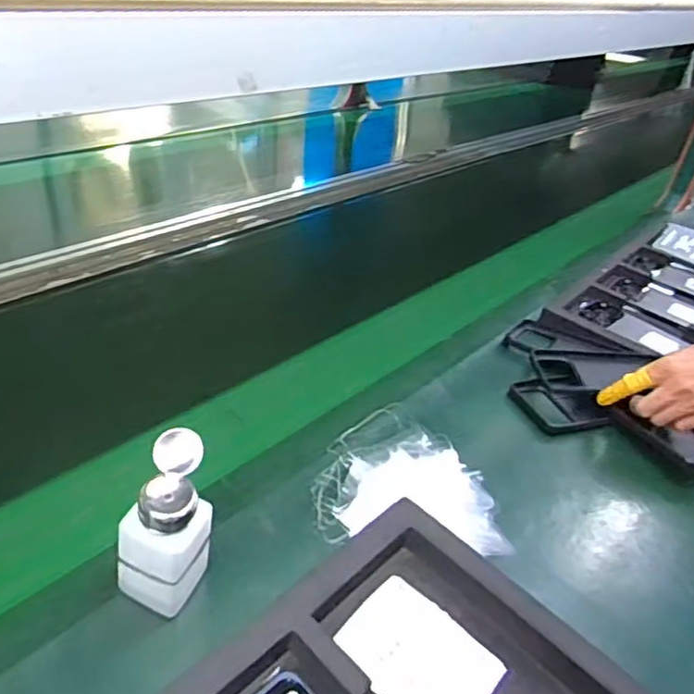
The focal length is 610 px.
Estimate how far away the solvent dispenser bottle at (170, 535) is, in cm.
45.1
